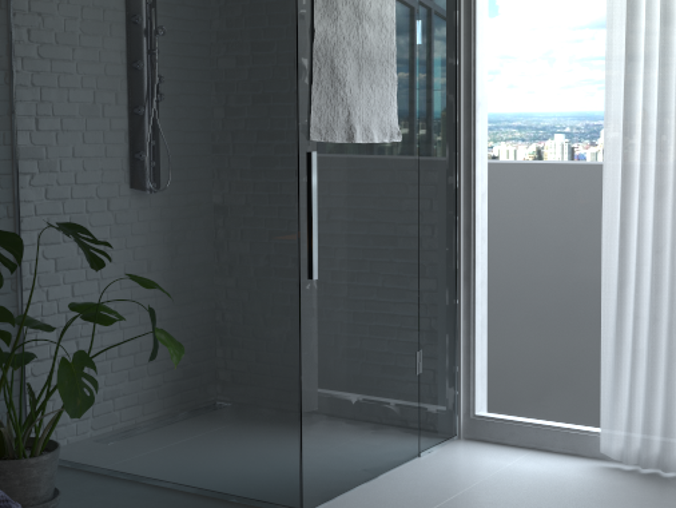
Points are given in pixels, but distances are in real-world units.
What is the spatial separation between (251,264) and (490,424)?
1.48 metres

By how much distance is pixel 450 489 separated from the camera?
14.5 ft

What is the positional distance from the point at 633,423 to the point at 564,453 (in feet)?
1.21

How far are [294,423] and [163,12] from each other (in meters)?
1.55

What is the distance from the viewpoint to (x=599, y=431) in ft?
15.8

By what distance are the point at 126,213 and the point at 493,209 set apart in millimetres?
1562

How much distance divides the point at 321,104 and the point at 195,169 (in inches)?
20.9

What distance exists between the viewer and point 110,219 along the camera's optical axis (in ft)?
14.8

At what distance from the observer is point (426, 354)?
4864 millimetres

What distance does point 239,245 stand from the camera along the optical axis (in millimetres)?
4188

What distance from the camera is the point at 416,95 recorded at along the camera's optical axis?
467 centimetres

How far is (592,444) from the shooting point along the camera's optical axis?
481cm

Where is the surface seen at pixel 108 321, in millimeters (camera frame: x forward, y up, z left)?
(4182, -238, 809)

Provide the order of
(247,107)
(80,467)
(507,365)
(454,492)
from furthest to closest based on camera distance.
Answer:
(507,365), (80,467), (454,492), (247,107)

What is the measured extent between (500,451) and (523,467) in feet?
0.79

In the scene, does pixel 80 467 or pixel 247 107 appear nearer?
pixel 247 107

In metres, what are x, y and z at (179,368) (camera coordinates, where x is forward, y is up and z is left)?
(4.40, -0.42, 0.59)

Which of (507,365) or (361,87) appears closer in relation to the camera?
(361,87)

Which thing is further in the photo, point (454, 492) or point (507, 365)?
point (507, 365)

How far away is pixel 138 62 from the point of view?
172 inches

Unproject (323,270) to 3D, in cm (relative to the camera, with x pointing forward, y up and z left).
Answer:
(418, -6, 5)

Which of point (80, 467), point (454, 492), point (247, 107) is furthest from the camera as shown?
point (80, 467)

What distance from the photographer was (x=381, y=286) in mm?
4526
